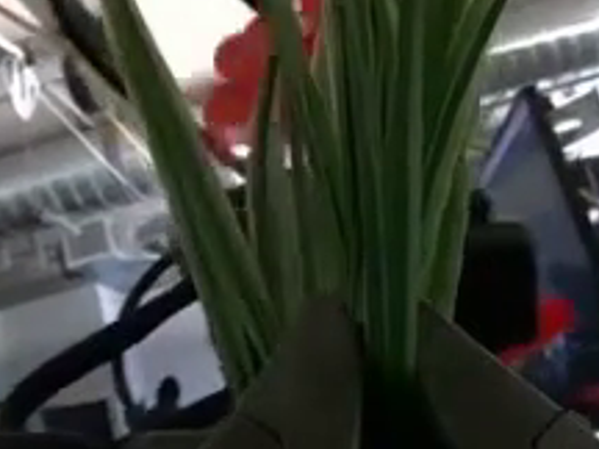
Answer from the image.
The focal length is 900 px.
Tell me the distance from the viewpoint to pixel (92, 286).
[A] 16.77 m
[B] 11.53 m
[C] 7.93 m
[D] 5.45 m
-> [D]
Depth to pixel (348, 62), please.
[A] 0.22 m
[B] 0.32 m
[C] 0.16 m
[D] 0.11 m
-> [D]
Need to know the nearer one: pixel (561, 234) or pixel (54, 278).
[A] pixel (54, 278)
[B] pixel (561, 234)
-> [B]
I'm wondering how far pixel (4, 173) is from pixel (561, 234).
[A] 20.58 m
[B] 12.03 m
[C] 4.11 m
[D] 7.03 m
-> [C]
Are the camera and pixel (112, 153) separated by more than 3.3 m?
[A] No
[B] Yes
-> [B]
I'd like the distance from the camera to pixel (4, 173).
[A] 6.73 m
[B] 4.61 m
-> [B]
